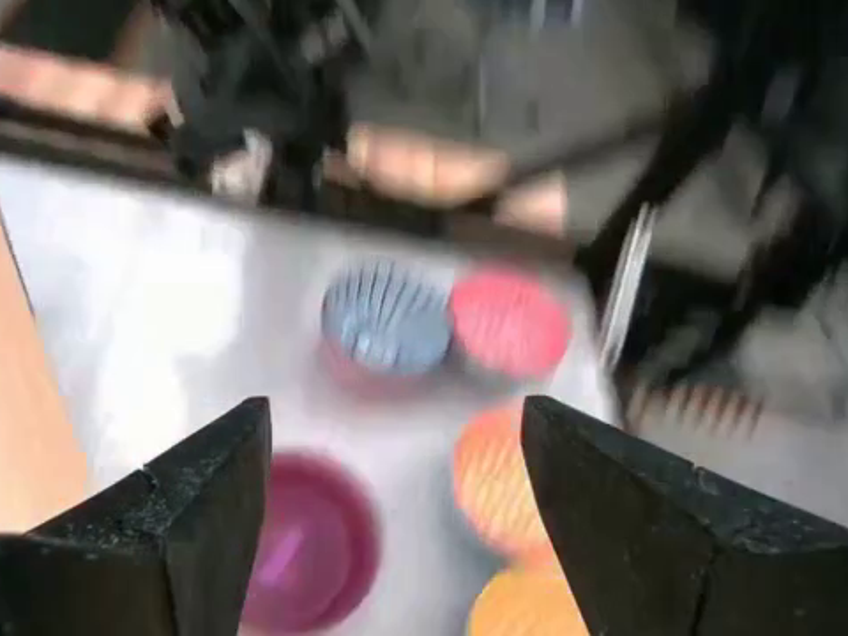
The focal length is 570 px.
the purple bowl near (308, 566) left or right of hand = Left.
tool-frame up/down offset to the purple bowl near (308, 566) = Down 9.8 in.
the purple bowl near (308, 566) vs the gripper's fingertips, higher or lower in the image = Lower.
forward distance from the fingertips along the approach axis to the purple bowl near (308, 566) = 9.0 in.
